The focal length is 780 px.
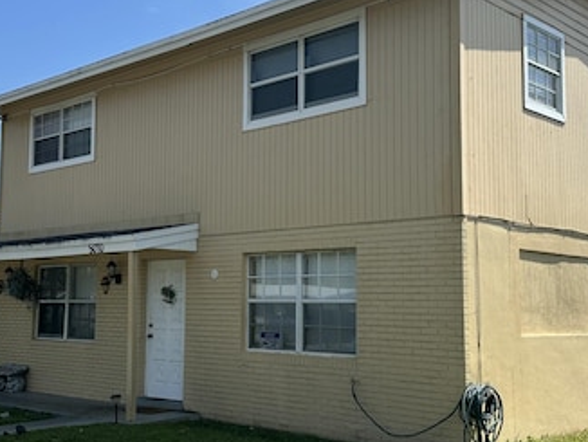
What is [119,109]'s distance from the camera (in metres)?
13.2

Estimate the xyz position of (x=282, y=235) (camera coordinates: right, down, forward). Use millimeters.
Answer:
(-163, 191, 10329)

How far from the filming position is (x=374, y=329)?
30.6ft

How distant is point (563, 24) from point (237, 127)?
4.94 m

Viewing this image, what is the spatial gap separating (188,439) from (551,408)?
464cm

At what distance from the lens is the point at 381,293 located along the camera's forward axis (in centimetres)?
931

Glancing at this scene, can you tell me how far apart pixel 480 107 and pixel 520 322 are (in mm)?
2694

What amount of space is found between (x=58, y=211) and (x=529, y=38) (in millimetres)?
8595

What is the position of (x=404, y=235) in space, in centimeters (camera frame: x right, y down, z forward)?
(130, 17, 922)

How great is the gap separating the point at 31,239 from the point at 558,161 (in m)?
9.35

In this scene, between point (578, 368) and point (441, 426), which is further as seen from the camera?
point (578, 368)

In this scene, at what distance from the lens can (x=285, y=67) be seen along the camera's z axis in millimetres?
10754

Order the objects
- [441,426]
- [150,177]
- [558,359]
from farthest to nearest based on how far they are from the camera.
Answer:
[150,177], [558,359], [441,426]

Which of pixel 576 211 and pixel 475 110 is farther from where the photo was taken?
pixel 576 211

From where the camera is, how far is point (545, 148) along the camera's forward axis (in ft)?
35.2

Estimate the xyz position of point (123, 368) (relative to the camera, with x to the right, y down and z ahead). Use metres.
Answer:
(-2.73, 2.36, 12.24)

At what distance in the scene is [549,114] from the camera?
10855 mm

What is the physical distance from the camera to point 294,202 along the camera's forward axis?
33.7 ft

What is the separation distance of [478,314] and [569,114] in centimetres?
404

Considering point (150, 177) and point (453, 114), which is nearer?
point (453, 114)

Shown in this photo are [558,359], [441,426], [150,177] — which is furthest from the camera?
[150,177]

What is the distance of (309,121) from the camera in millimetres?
10301

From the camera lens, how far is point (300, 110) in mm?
10436
